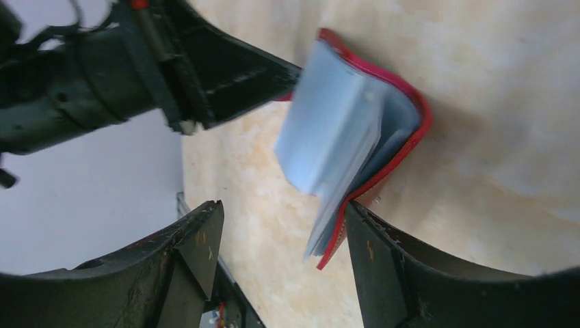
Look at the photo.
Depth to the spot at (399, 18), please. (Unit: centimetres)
The depth is 16.0 cm.

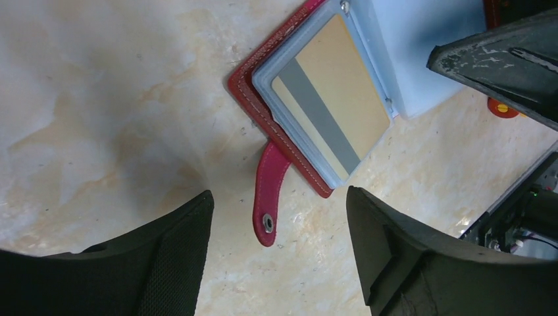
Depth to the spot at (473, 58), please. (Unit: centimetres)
The depth is 14.8 cm.

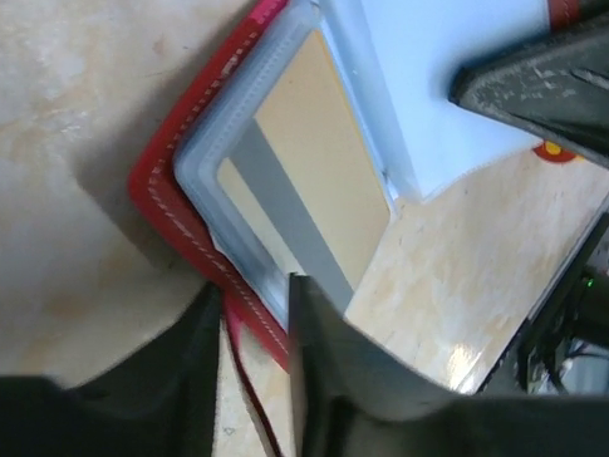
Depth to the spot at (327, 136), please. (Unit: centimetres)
The depth is 16.3 cm.

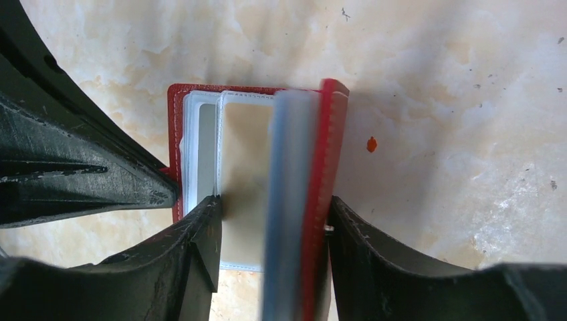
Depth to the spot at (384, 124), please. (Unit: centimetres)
The depth is 13.7 cm.

